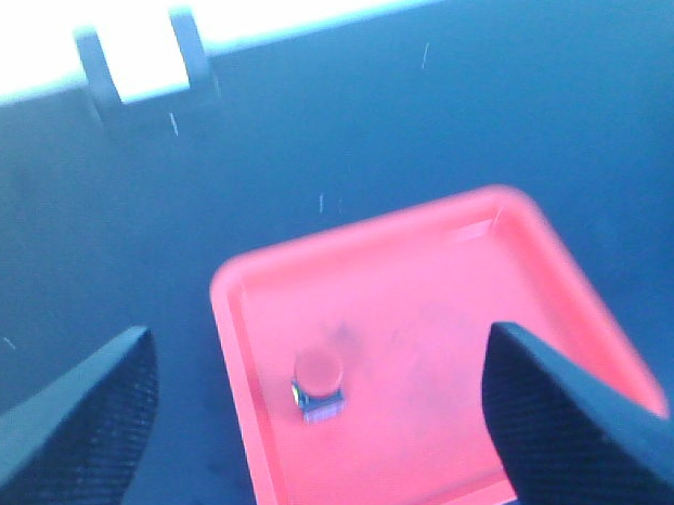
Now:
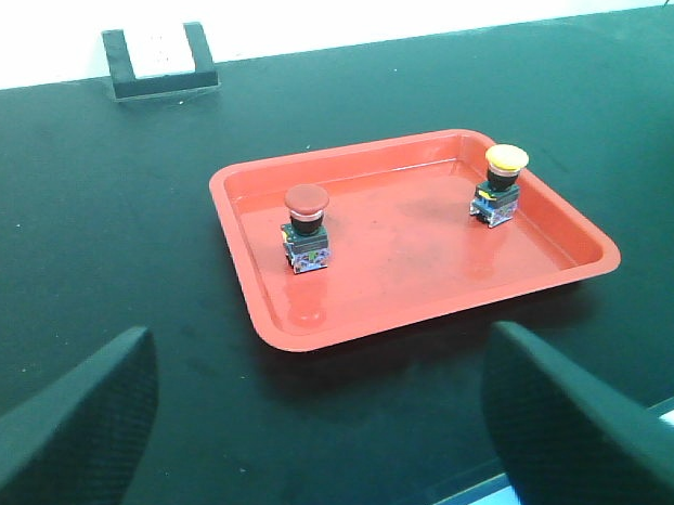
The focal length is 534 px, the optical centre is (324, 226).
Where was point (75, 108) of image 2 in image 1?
[56, 142]
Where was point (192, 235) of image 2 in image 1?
[194, 357]
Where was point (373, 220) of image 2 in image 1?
[393, 332]
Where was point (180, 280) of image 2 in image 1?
[184, 429]
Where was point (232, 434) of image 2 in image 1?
out of view
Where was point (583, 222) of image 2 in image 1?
[632, 362]
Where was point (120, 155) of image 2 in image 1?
[111, 223]
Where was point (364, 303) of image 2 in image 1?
[381, 469]
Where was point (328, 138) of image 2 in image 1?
[344, 188]
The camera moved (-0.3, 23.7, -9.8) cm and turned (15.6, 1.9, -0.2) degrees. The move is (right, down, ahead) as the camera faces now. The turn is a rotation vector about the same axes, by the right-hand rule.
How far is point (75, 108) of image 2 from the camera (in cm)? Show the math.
In image 1: (56, 142)
Lens distortion: small
Corrected for the turn = (56, 142) rotated by (-15.6, -1.9, 0.2) degrees = (35, 287)
Parallax in y = 287 - 108 = 179 px
Pixels from centre = 287 - 226 = 61 px
Depth = (focal length * move down - pixels from centre * move ahead) / parallax = (534 * 23.7 - 61 * (-9.8)) / 179 = (12655.8 - (-597.8)) / 179 = 13253.6 / 179 = 74.0 cm
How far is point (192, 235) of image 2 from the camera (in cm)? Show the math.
In image 1: (194, 357)
Lens distortion: small
Corrected for the turn = (194, 357) rotated by (-15.6, -1.9, 0.2) degrees = (158, 528)
Parallax in y = 528 - 235 = 293 px
Pixels from centre = 528 - 226 = 302 px
Depth = (focal length * move down - pixels from centre * move ahead) / parallax = (534 * 23.7 - 302 * (-9.8)) / 293 = (12655.8 - (-2959.6)) / 293 = 15615.4 / 293 = 53.3 cm
